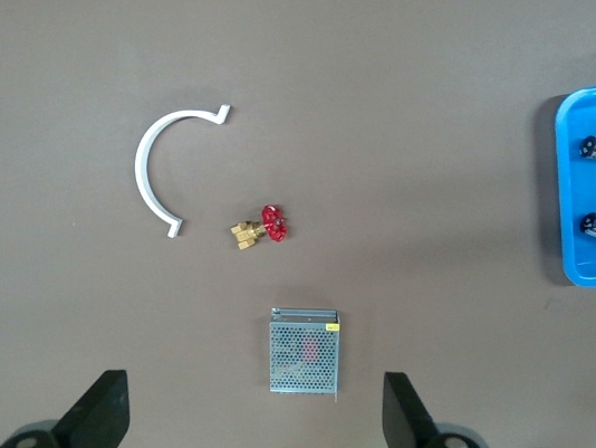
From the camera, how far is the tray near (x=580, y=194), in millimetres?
It's roughly 606 millimetres from the lens.
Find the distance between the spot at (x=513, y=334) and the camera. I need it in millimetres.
I'd estimate 646 millimetres.
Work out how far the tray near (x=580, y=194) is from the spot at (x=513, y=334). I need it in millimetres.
Somewhere around 219 millimetres.
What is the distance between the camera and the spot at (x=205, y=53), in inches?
Its depth is about 23.0 inches.
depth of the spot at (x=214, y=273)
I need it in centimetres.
63.9 centimetres from the camera.
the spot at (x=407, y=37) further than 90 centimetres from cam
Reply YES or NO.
NO
